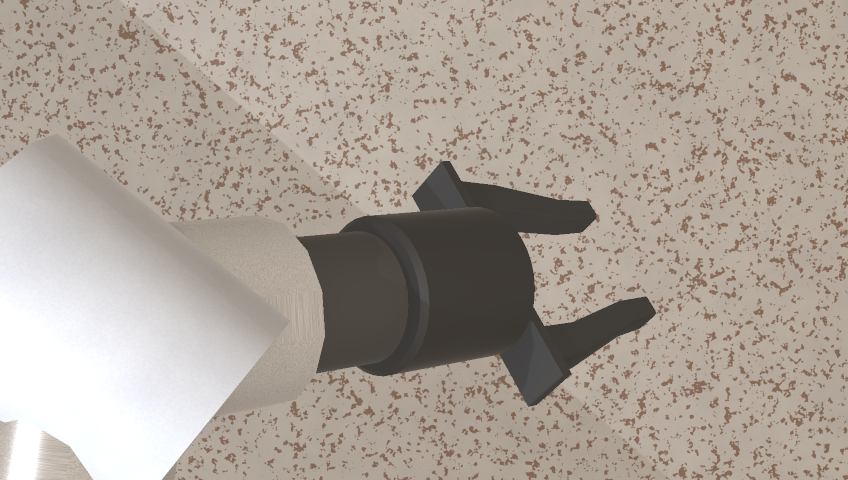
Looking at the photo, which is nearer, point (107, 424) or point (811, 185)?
point (107, 424)

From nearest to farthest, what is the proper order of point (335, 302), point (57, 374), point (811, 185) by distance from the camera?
point (57, 374)
point (335, 302)
point (811, 185)

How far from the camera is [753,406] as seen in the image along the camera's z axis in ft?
5.084

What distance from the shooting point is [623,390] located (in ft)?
5.079

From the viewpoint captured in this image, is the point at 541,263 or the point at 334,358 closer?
the point at 334,358

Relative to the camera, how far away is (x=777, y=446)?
1552 mm

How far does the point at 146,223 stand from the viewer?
0.430 meters

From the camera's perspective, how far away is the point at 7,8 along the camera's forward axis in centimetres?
152.5

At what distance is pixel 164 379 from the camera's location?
403 millimetres

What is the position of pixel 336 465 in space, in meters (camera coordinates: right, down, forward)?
(-0.098, 0.253, 1.550)

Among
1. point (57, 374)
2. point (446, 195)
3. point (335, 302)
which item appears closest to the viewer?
point (57, 374)

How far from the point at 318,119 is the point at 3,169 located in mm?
1128

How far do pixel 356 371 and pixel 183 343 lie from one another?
1.144 m

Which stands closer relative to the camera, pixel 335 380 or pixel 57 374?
pixel 57 374

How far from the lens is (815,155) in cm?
153.7

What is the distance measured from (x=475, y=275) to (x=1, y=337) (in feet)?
0.613

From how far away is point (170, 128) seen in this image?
1.532 metres

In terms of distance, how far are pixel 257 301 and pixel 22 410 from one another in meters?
0.079

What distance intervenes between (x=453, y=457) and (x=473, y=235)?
104.9 centimetres

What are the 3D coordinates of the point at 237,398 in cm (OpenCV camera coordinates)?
(-6.2, 5.2, 45.7)

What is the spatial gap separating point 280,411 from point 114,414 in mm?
1156

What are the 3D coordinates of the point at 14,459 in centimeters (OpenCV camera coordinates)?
(-12.0, 6.4, 40.6)

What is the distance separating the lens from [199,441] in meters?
1.548
